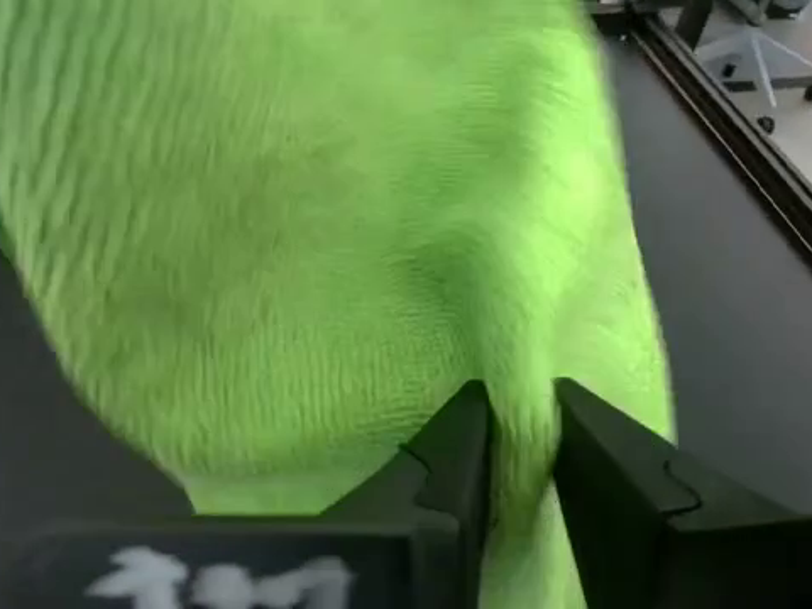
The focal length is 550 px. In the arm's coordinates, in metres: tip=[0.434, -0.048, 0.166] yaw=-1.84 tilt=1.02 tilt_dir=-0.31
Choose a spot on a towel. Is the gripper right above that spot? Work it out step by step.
Towel: at (525, 381)
Spot straight below the gripper: (516, 400)
Offset right in the picture ≈ -0.001 m
Offset up in the picture ≈ -0.008 m, after correcting for the viewing angle (in raw pixels, the point is above the landing spot)
Picture right, in the arm's axes = (cos(yaw), sin(yaw)) = (cos(-1.84), sin(-1.84)) = (-0.266, -0.964)
Picture up, in the arm's axes = (-sin(yaw), cos(yaw)) = (0.964, -0.266)
Move = offset right × picture right + offset up × picture up = -0.001 × (-0.266, -0.964) + (-0.008) × (0.964, -0.266) = (-0.007, 0.003) m
Target = tip + move = (0.434, -0.048) + (-0.007, 0.003) = (0.427, -0.045) m
Distance to move = √((-0.007)² + 0.003²) = 0.008 m
Lined up (within 0.02 m)? 0.008 < 0.02, so yes
